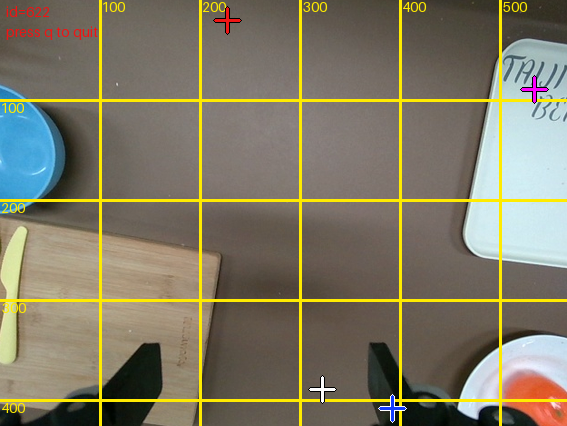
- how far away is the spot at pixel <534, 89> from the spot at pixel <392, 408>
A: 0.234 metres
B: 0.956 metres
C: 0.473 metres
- C
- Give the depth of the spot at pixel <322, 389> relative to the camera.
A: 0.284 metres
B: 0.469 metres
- B
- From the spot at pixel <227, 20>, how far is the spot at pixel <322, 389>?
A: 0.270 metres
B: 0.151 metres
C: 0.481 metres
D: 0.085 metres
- C
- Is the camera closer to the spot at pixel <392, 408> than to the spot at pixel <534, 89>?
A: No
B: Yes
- B
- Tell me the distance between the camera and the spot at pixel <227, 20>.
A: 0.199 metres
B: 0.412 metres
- B
